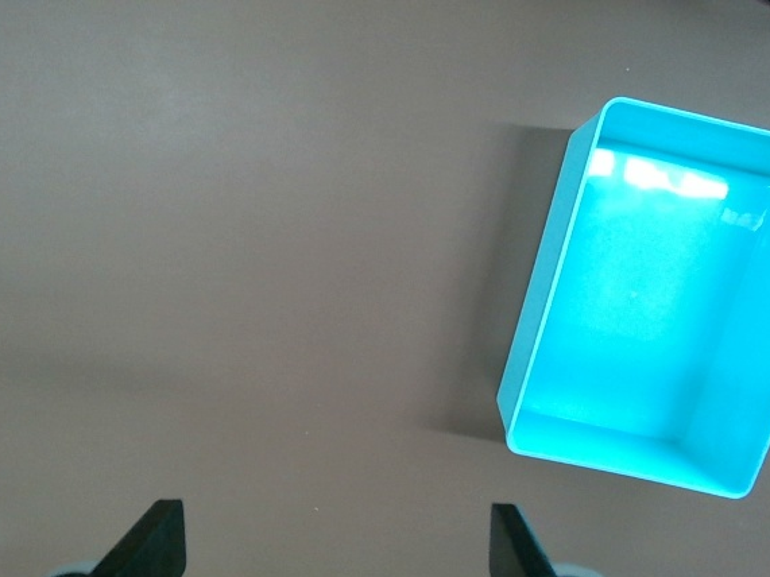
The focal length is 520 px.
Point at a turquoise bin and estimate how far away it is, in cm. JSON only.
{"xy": [653, 367], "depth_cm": 56.8}
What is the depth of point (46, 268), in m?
0.559
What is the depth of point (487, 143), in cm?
52.5
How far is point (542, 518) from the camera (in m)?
0.614
